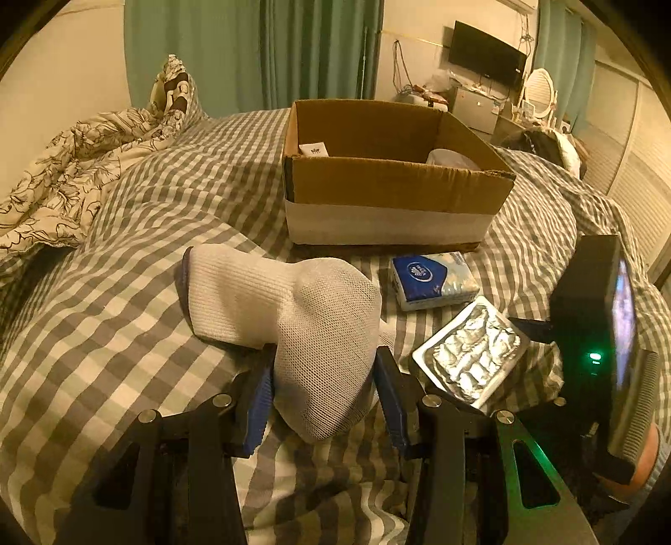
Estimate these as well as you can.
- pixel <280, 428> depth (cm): 11
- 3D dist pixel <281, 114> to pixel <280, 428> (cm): 65
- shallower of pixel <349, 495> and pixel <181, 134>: pixel <349, 495>
